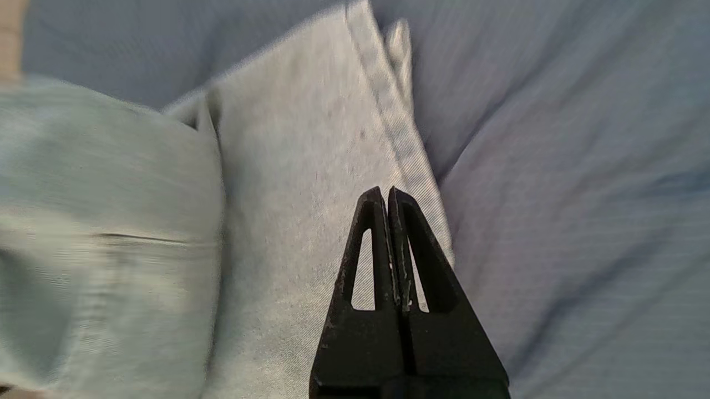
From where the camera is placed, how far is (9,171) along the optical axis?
143mm

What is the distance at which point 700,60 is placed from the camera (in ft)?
0.562

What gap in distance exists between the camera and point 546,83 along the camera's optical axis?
0.196 meters

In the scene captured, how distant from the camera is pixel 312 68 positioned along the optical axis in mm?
222

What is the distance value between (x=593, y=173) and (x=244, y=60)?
23.5cm

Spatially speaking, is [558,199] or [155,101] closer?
[558,199]

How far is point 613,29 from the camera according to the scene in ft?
0.597

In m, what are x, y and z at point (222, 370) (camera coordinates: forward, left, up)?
(0.278, 0.107, -0.136)

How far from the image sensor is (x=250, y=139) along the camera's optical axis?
244 mm

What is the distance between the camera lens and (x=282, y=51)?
226 millimetres

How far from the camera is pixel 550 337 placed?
0.685 ft

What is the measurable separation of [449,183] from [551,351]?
0.118 meters

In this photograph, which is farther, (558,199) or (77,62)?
(77,62)

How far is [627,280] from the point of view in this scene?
0.193m

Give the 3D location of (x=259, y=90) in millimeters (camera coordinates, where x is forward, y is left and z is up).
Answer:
(234, 65, 73)

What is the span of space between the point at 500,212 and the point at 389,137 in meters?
0.080

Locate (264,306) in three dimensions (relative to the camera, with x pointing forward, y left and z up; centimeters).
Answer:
(26.5, 6.9, -8.1)

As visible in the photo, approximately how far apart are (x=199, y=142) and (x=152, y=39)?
11.9 centimetres

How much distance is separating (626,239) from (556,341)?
7.1 cm

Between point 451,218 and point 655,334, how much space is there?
0.417 feet
